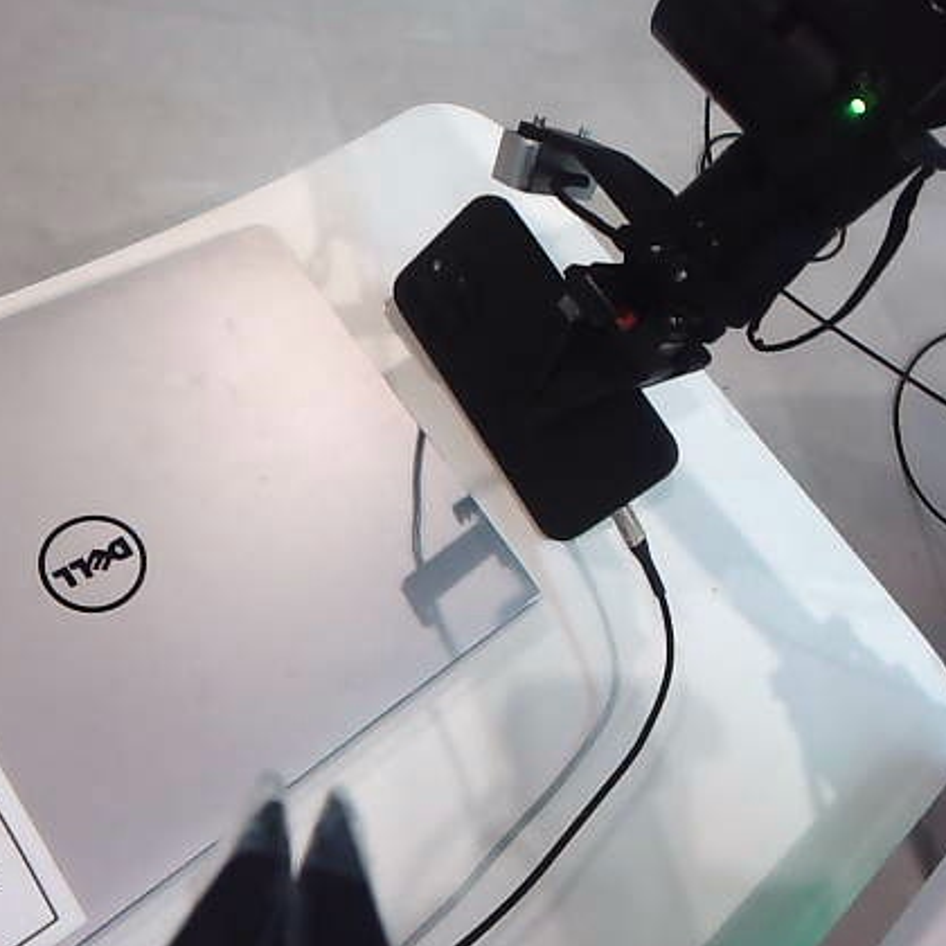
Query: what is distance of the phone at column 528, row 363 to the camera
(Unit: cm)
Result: 49.6
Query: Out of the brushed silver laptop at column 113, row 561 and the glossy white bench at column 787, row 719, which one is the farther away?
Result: glossy white bench
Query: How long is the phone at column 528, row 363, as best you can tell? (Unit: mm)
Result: 164
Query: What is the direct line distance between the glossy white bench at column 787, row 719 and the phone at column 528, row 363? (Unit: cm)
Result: 21.5
